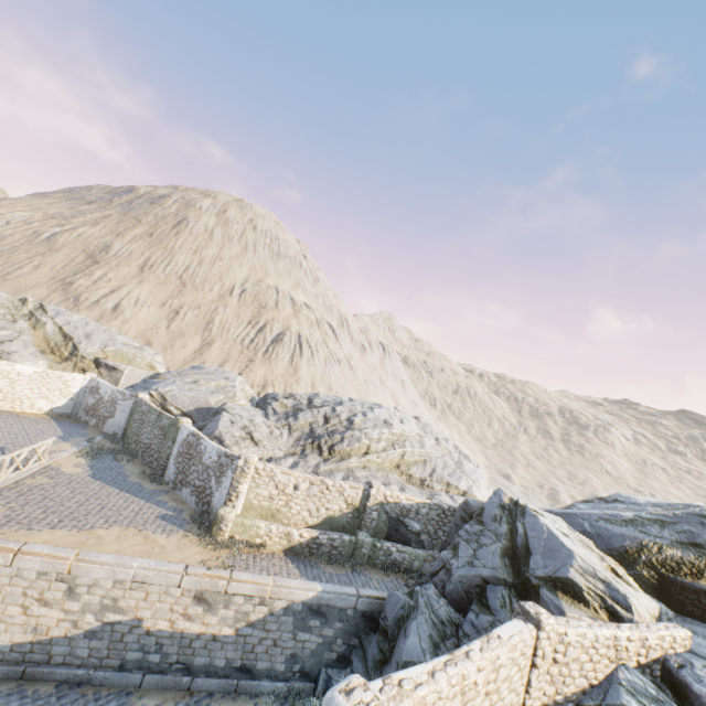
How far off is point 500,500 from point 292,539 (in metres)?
8.78

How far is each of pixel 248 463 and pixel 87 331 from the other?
23.6 m

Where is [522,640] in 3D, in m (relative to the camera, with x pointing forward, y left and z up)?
(7.56, -3.63, -6.16)

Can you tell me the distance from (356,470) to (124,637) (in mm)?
12408

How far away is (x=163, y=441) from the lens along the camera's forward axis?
19.2 m

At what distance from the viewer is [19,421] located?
822 inches

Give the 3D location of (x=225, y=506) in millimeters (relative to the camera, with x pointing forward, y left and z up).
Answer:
(14266, 5149, -6219)

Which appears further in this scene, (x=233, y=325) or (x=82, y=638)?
(x=233, y=325)

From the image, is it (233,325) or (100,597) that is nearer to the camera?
(100,597)

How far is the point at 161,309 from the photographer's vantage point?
52.8m

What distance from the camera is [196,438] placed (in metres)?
17.4

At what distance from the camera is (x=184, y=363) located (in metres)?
45.8

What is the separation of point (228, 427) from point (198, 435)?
3.23 meters

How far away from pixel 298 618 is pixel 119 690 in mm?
5378

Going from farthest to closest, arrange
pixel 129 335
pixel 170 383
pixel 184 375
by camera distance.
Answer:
pixel 129 335 > pixel 184 375 > pixel 170 383

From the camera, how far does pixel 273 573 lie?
12727 millimetres

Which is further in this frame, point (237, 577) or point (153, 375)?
point (153, 375)

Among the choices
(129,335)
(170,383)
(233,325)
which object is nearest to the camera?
(170,383)

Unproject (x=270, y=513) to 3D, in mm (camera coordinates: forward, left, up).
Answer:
(15219, 3543, -6920)

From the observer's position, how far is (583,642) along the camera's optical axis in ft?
28.4

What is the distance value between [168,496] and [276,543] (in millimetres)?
5972

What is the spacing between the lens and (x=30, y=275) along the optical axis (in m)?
49.0

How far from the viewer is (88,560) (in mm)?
10578
